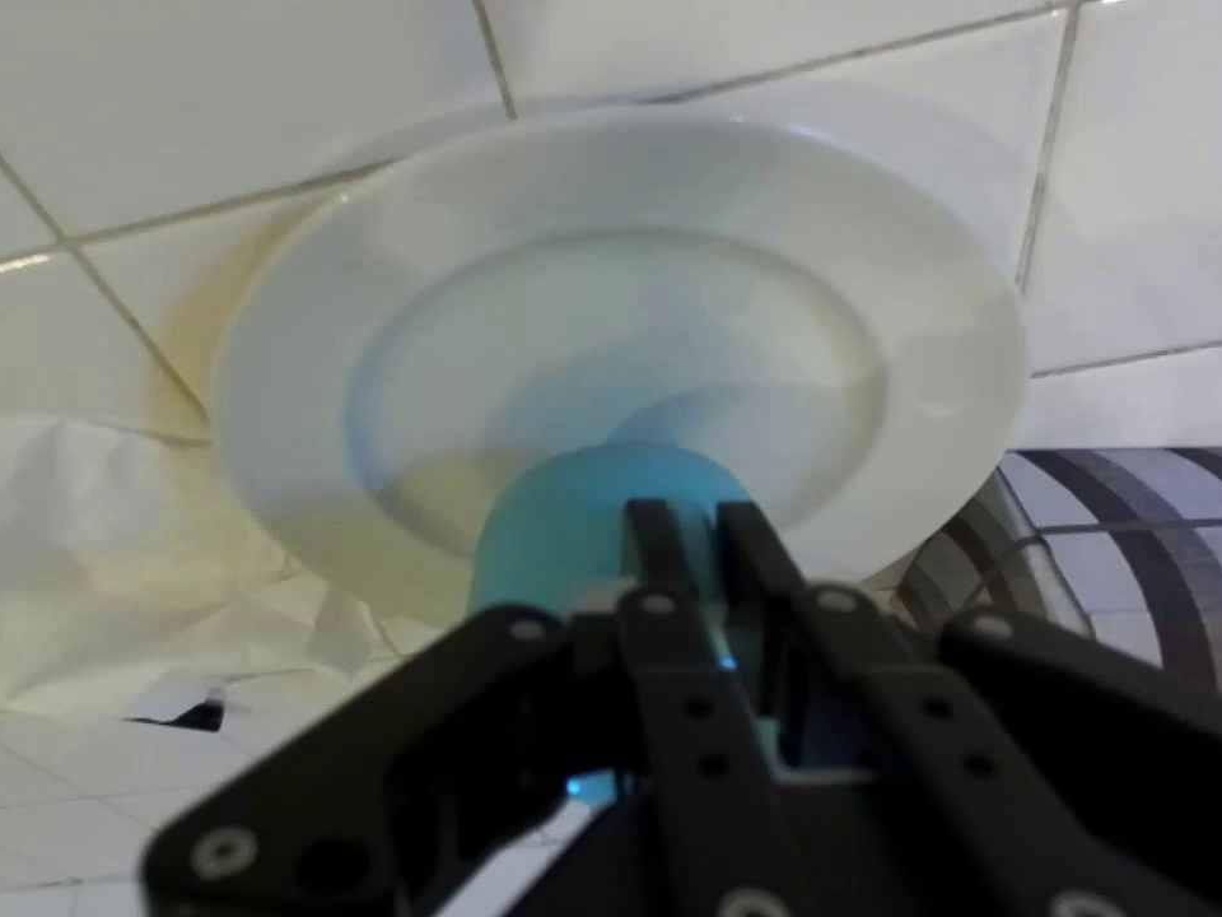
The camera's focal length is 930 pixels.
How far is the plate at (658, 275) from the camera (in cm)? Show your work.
Actual size ~ 19.5 cm
Edge pixels: (212, 401), (1017, 314)
Apparent size = sqrt((1017 - 212)**2 + (401 - 314)**2) = 810 px
Distance from the camera = focal length * actual size / apparent size = 930 * 19.5 / 810 = 22.4 cm
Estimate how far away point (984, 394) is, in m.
0.240
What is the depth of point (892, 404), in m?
0.247
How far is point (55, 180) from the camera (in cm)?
20.7
